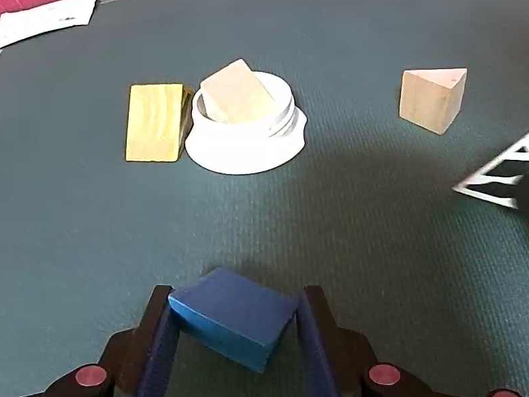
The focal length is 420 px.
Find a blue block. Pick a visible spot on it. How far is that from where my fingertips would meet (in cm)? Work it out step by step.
Where the fingertips would meet: pixel (241, 296), depth ≈ 13.1 cm
Blue block: pixel (233, 325), depth ≈ 10.2 cm
Forward = object depth − fingertip depth = 10.2 − 13.1 = -2.9 cm
Right of the fingertips ≈ -0.2 cm
Down from the fingertips ≈ 0.0 cm
Distance = √(forward² + right² + down²) = √((-2.9)² + (-0.2)² + 0.0²) = 2.9 cm
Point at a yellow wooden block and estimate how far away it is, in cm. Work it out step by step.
Pixel: (157, 121)
Opposite edges: (153, 161), (158, 83)
Size in the image = √((158 − 153)² + (161 − 83)²) = 78 px
True size ≈ 4.2 cm
Distance = focal length × true size / size in the image = 420 × 4.2 / 78 = 22.6 cm
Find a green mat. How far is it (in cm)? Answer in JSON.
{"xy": [374, 39], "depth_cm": 28.7}
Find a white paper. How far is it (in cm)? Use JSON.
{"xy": [41, 23], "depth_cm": 40.7}
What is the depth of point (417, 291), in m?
0.14
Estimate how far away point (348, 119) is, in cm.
22.1
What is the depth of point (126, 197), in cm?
19.8
